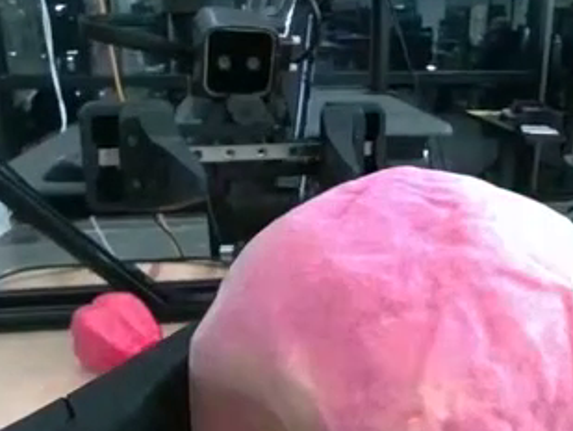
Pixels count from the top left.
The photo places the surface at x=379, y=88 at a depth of 145.2 centimeters.
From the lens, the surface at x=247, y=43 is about 37.0 centimeters away.
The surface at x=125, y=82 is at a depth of 357.8 centimeters.
